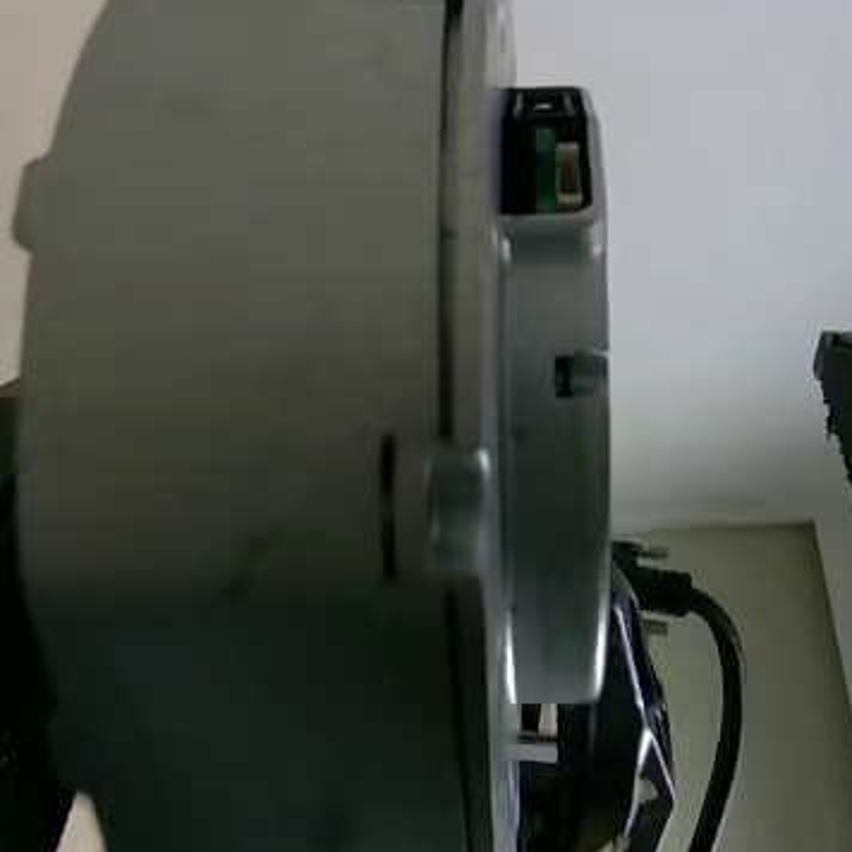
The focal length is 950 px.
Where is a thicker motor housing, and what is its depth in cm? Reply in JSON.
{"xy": [242, 427], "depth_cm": 6.0}
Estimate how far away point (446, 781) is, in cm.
6.3
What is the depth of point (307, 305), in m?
0.06
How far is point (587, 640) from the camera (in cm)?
7.6
